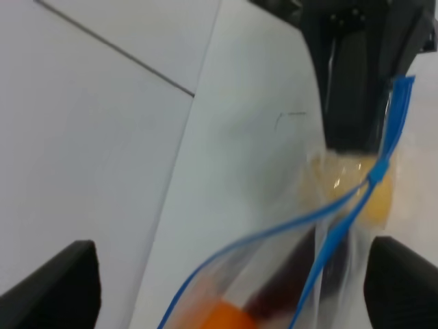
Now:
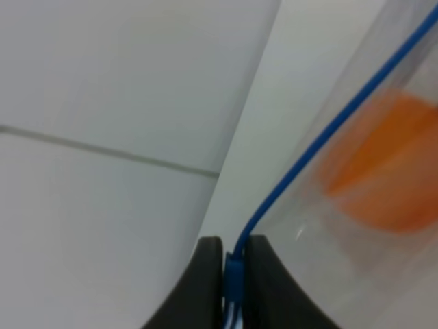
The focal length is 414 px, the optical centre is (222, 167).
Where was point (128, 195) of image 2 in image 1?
out of view
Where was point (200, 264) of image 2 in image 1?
on the gripper
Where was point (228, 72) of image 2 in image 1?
out of view
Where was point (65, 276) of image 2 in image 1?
out of view
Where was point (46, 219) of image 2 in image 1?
out of view
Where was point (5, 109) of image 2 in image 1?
out of view
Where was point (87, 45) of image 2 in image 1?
out of view
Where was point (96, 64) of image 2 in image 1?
out of view
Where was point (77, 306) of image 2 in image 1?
out of view
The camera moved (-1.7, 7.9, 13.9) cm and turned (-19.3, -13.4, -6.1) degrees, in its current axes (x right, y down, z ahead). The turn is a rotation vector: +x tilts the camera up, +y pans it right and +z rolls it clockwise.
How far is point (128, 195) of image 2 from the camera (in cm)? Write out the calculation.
Match in image 1: out of view, so can't triangulate
Depth ≈ 32.1 cm
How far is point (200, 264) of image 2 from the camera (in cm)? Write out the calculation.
Match in image 1: it moves with the camera, so can't triangulate
Depth ≈ 10.2 cm
